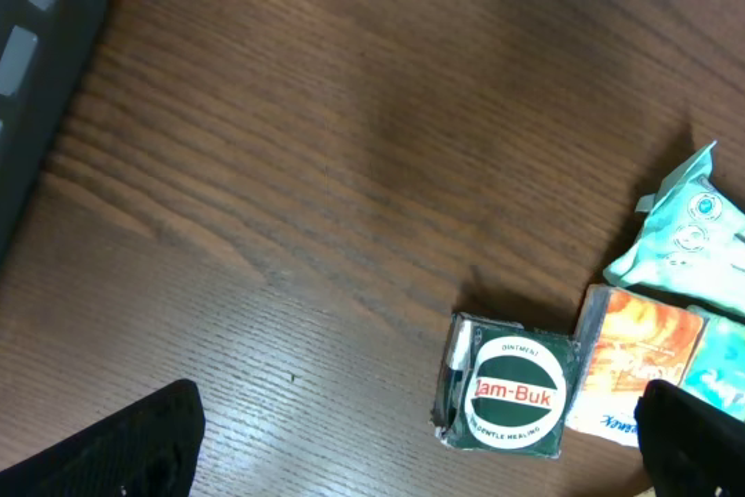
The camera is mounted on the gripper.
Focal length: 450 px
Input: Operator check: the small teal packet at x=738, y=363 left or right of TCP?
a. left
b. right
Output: b.
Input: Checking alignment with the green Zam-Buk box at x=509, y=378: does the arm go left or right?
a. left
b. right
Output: b.
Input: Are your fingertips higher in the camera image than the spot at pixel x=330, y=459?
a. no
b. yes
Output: b.
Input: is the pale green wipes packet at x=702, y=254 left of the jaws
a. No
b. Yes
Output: a.
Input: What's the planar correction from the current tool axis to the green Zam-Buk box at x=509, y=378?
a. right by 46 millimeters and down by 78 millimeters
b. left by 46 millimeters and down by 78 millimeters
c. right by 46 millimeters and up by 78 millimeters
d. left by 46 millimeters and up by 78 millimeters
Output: a.
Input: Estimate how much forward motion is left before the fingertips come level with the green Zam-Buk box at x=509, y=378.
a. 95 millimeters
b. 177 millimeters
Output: a.
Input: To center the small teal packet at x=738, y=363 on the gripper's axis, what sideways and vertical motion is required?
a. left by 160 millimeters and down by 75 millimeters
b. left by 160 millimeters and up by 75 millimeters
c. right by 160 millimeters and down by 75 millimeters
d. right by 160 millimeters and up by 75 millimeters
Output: c.
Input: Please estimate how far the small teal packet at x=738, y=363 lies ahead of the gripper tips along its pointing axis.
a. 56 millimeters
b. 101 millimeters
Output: b.
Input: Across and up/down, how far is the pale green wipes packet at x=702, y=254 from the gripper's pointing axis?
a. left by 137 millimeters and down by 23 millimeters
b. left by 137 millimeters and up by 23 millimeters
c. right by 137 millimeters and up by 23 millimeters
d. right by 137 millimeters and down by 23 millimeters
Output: d.
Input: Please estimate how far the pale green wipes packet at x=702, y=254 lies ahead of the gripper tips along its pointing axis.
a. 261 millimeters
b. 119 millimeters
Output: b.
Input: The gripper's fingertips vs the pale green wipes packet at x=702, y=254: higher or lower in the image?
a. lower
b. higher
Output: a.
